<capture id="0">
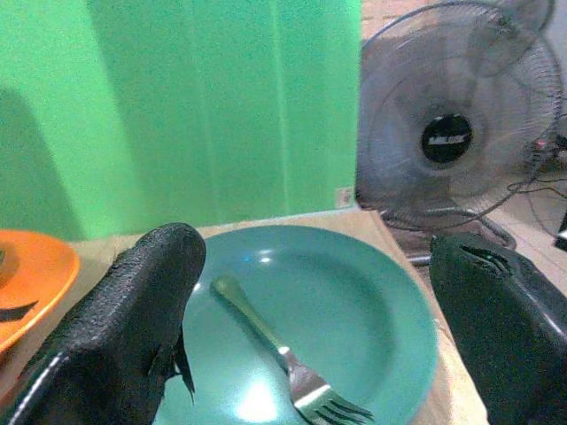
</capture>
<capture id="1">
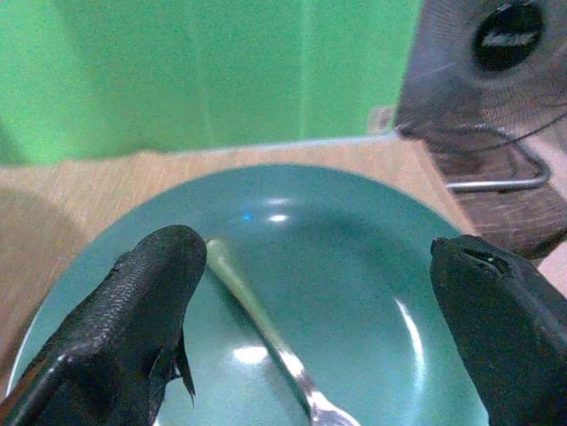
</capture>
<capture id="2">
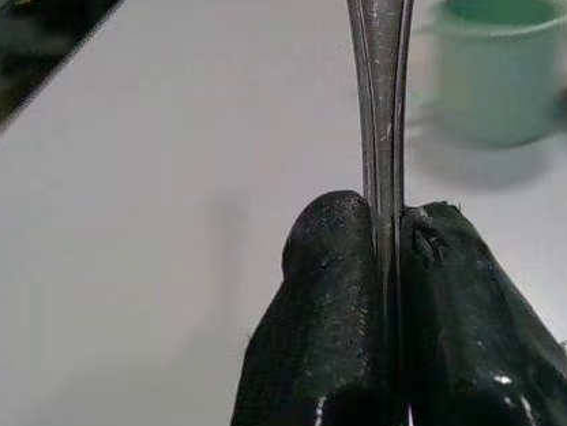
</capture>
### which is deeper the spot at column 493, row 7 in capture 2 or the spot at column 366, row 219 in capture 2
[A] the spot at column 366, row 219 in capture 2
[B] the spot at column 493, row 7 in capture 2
B

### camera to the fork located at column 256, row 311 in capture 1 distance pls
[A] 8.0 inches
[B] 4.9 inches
A

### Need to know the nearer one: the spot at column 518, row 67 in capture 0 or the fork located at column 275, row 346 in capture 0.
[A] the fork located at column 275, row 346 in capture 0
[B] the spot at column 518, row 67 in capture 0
A

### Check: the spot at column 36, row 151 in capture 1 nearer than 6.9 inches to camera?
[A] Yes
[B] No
B

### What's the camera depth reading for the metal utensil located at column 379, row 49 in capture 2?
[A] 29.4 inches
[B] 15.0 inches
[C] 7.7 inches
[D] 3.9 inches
D

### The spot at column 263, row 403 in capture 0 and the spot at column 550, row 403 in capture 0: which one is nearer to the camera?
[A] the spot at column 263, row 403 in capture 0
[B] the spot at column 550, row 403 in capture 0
B

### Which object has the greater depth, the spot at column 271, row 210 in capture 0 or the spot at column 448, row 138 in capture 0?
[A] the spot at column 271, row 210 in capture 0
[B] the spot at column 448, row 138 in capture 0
B

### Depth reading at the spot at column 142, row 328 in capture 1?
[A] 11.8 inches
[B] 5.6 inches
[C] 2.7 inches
C

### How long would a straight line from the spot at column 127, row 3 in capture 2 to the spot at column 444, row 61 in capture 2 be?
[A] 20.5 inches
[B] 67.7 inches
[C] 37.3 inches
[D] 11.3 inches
A

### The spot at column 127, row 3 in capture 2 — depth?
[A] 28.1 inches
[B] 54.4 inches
A

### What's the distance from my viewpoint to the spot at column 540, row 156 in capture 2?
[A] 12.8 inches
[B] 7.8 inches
A

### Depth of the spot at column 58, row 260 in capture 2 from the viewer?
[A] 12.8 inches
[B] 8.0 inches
A

